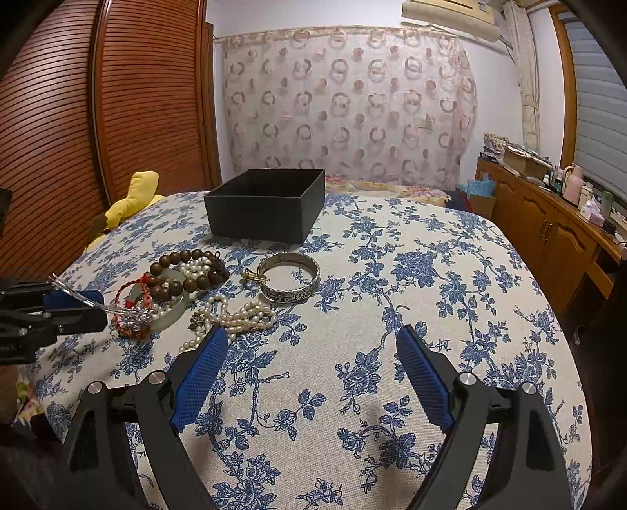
Question: From the camera's point of view, which is nearer: the surface at [452, 281] or the surface at [274, 152]?
Answer: The surface at [452, 281].

Question: Give a pixel on the open black box, and its distance along the optical axis in centimetres.
Answer: [255, 220], 27.2 cm

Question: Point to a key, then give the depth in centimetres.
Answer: No key in view.

Question: What's the depth to the surface at [222, 287] in centimetres?
Answer: 22.0 cm.

Question: What's the range from the camera to the blue floral cloth located at [392, 294] in centimetres?
Answer: 20.6 cm.

